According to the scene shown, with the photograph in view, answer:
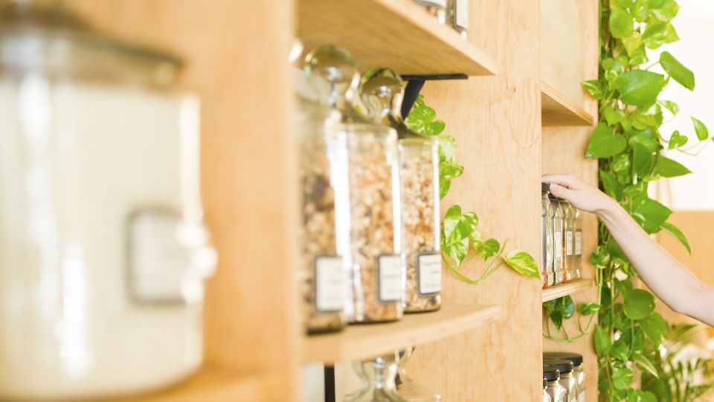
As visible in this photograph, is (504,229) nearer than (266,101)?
No

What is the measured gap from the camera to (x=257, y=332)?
0.62m

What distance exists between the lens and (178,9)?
0.61 m

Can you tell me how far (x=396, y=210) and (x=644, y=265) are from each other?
1.30m

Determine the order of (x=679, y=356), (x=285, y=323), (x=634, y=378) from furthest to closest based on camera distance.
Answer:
(x=679, y=356) > (x=634, y=378) > (x=285, y=323)

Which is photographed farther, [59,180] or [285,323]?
[285,323]

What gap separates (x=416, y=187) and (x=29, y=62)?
68 cm

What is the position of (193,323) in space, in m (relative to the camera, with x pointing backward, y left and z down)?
(-0.56, 0.12, 0.09)

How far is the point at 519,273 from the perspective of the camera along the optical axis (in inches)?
59.4

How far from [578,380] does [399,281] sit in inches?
47.9

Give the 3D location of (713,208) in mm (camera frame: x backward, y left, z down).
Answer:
(-5141, -2437, 53)

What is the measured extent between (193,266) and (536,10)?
116 centimetres

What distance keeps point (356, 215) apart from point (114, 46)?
0.48 metres

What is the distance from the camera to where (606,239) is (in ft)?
7.53

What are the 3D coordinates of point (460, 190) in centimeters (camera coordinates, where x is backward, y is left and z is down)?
(-154, -21, -2)

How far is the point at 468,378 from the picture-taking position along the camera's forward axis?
4.96ft

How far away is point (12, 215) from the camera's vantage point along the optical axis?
0.49 meters

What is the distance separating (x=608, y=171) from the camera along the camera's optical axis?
2.39 m

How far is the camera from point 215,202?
63cm

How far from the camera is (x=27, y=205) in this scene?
487 millimetres

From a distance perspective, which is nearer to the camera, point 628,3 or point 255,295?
point 255,295

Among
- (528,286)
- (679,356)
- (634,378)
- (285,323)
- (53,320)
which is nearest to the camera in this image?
(53,320)

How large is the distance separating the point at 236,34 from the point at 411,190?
518 millimetres
